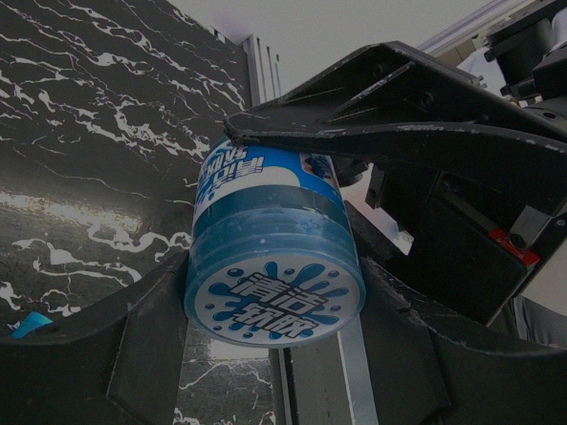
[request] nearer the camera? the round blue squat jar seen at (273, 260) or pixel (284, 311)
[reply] The round blue squat jar seen at (273, 260).
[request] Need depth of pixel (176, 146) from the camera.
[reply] That's 0.473 m.
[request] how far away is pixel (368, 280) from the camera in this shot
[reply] Around 0.127 m.
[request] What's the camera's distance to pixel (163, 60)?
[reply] About 0.509 m.
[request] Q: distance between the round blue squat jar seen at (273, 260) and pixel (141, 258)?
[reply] Looks like 0.304 m.
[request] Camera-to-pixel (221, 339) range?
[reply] Estimated at 0.142 m.
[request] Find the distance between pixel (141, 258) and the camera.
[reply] I'd estimate 0.379 m.
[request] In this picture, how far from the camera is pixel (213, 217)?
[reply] Approximately 0.128 m.
